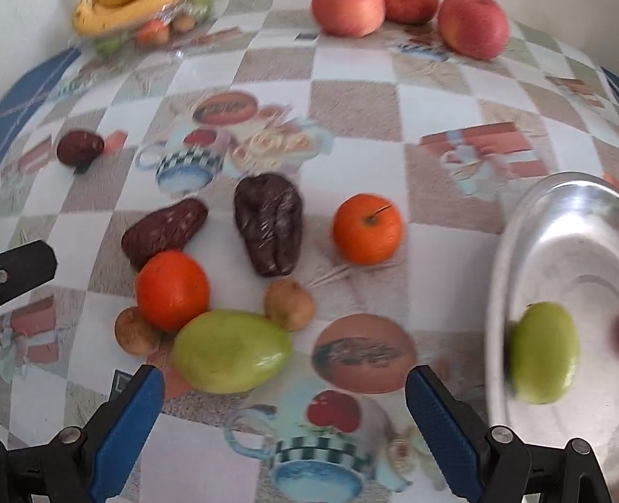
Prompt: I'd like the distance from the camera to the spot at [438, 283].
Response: around 0.16 m

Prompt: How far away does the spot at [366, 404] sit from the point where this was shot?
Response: around 0.14 m

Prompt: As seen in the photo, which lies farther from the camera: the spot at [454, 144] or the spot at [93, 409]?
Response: the spot at [454, 144]

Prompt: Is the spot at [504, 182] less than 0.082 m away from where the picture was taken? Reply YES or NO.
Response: NO

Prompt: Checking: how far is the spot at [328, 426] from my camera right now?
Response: around 0.14 m

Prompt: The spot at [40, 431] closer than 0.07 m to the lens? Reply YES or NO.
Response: NO

